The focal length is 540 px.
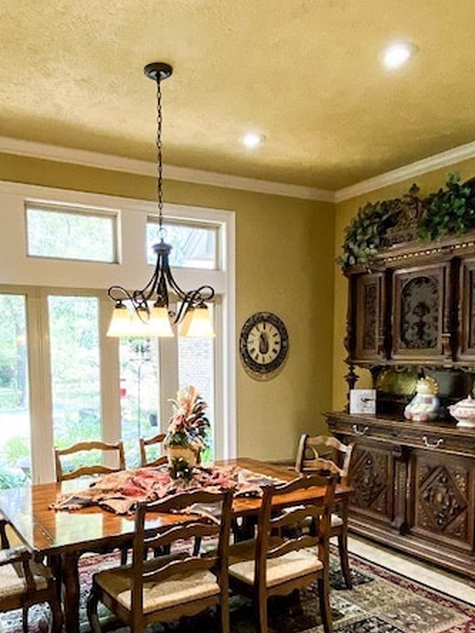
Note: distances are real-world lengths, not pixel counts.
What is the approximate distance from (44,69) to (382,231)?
2.87 meters

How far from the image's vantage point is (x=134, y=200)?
4.46 metres

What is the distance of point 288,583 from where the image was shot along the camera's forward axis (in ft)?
8.60

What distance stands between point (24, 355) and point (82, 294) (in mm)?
652

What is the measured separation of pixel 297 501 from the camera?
110 inches

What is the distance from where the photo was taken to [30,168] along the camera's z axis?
402 centimetres

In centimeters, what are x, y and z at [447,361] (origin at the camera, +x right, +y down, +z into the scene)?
(151, 36, 417)

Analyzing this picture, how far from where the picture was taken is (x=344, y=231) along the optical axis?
5.51 meters

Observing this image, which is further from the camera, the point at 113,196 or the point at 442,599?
the point at 113,196

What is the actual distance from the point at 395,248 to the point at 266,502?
2721 mm

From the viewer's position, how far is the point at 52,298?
404 cm

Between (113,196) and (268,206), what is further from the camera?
(268,206)

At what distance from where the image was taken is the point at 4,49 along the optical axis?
2.77 m

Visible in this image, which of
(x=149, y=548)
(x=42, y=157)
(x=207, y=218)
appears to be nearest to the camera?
(x=149, y=548)

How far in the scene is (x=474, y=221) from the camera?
4089 mm

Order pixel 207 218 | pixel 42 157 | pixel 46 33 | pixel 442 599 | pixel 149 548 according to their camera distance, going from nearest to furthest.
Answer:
pixel 149 548 < pixel 46 33 < pixel 442 599 < pixel 42 157 < pixel 207 218

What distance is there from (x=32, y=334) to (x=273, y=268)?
2309 mm

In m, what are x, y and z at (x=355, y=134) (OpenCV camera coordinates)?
(0.79, -1.22, 4.14)

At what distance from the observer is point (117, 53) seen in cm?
287

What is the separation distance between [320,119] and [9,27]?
1.98m

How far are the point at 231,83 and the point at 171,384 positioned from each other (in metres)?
2.34

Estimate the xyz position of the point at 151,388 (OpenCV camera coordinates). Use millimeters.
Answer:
(-731, 623, 4486)

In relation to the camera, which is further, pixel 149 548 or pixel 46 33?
pixel 46 33
